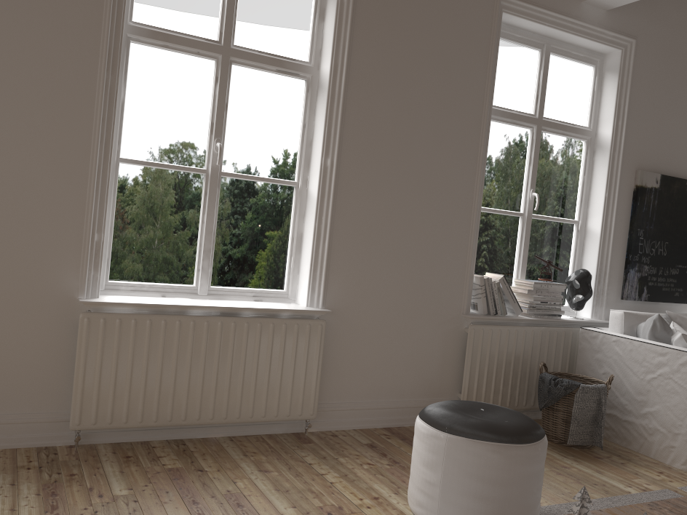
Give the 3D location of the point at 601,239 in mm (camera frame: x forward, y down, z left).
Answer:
(4463, -123, -1775)

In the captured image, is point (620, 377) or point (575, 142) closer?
point (620, 377)

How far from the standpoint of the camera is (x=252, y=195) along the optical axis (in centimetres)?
346

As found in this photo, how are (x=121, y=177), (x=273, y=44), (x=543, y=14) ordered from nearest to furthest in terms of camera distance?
1. (x=121, y=177)
2. (x=273, y=44)
3. (x=543, y=14)

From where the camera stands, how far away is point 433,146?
372 cm

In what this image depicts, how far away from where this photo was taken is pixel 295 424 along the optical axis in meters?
3.44

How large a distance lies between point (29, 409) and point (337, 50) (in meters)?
2.31

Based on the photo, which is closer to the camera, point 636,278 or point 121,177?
point 121,177

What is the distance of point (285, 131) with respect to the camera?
3.52 metres

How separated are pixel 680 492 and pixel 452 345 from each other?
137 centimetres

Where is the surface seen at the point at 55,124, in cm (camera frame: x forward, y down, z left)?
(280, -58, 126)

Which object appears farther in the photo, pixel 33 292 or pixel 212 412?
pixel 212 412

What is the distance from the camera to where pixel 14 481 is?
8.13 feet

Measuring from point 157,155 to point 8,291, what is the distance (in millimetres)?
947

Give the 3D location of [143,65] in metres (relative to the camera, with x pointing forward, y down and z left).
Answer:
(3.15, -0.94, 0.98)

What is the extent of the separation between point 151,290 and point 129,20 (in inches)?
51.8

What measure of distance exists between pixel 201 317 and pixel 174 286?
0.30 m

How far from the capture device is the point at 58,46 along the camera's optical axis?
9.11 feet

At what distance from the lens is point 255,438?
129 inches

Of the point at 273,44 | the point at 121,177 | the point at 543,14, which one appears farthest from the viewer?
the point at 543,14

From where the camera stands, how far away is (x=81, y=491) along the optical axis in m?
2.46

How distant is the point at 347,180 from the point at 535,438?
168 cm

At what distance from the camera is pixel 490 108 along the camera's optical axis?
392 cm
